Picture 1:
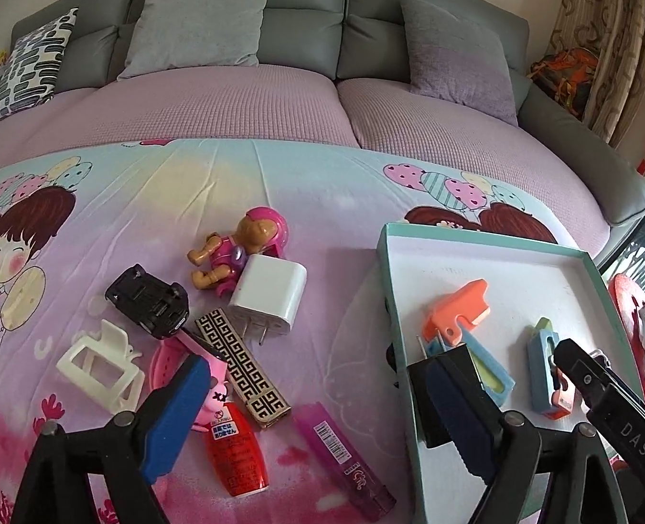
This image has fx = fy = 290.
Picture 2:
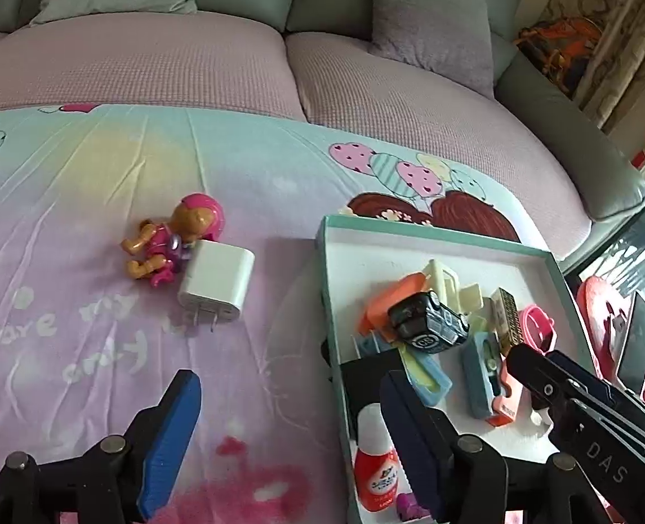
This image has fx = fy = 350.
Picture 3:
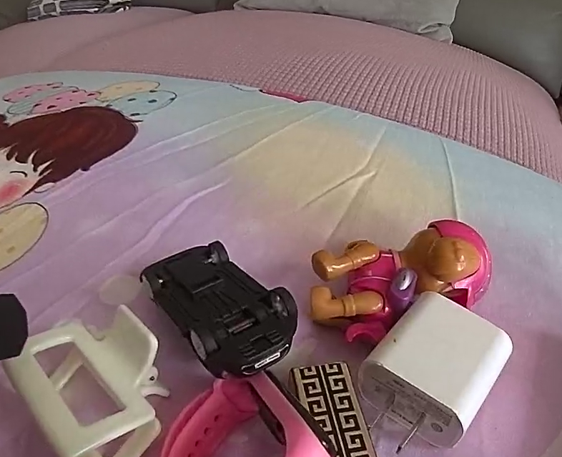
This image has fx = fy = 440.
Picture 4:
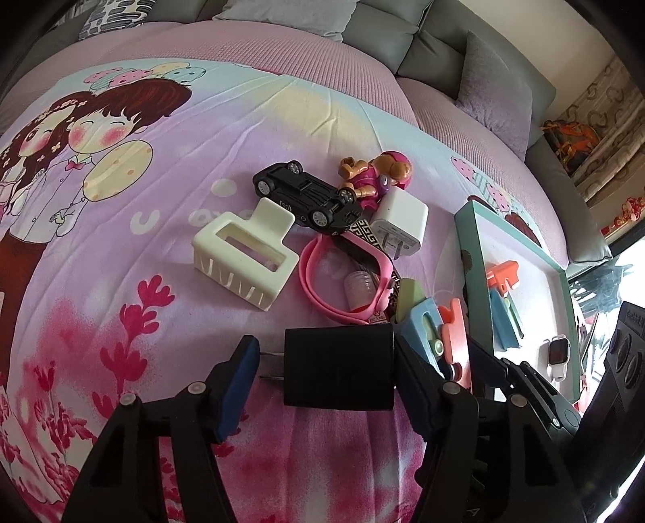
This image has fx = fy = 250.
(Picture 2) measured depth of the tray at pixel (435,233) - 12 inches
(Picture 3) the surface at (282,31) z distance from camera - 24 inches
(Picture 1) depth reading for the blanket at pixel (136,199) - 10 inches
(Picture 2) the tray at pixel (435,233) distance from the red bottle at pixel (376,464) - 8 inches
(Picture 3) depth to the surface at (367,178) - 10 inches
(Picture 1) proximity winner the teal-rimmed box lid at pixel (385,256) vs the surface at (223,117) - the teal-rimmed box lid at pixel (385,256)
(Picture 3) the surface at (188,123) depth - 13 inches
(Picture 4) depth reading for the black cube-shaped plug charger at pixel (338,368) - 4 inches
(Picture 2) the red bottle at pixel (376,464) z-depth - 6 inches
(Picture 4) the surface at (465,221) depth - 9 inches
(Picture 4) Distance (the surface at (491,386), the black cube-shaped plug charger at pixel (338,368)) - 5 inches
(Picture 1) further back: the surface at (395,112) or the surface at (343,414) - the surface at (395,112)
